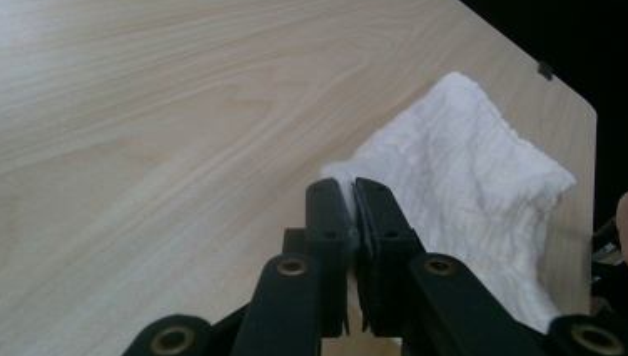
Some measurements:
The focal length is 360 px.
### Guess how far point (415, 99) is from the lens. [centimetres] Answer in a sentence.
Point (415, 99) appears at a camera distance of 30.0 centimetres.

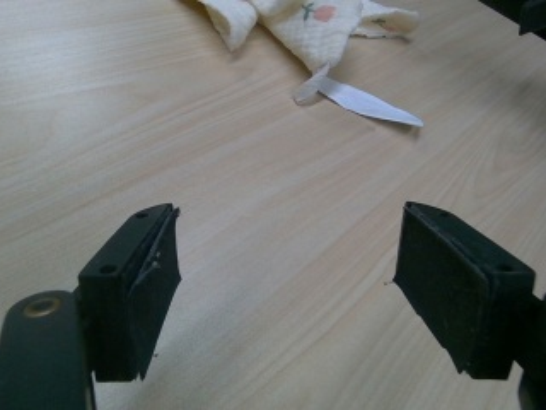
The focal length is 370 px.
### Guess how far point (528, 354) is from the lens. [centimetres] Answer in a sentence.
Point (528, 354) appears at a camera distance of 6.8 centimetres.

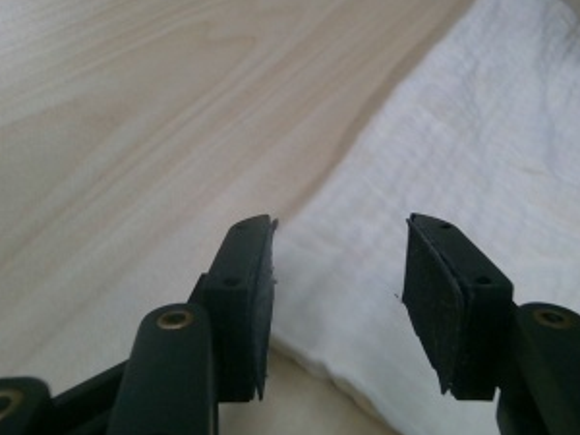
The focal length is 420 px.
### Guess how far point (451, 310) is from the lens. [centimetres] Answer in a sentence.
Point (451, 310) appears at a camera distance of 7.6 centimetres.

